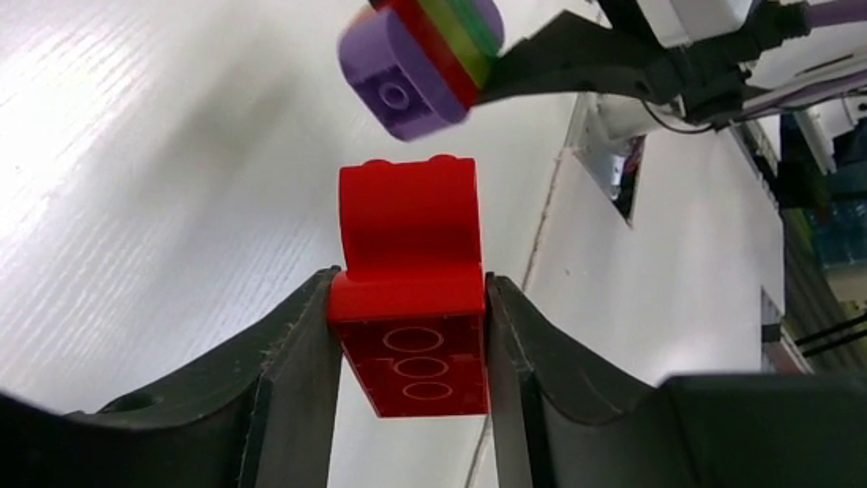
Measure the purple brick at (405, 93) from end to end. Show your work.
Physical span ≈ 6.0 cm
Endpoints: (354, 24), (434, 132)
Apparent span = √((434 - 354)² + (132 - 24)²) = 134 px
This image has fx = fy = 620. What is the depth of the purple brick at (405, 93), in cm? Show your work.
Depth = focal length × physical span / apparent span = 620 × 6.0 / 134 = 27.8 cm
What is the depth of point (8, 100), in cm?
26.2
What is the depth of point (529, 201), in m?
0.537
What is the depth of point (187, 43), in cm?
33.0
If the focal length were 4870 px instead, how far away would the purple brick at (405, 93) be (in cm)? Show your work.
Depth = focal length × physical span / apparent span = 4870 × 6.0 / 134 = 218.1 cm
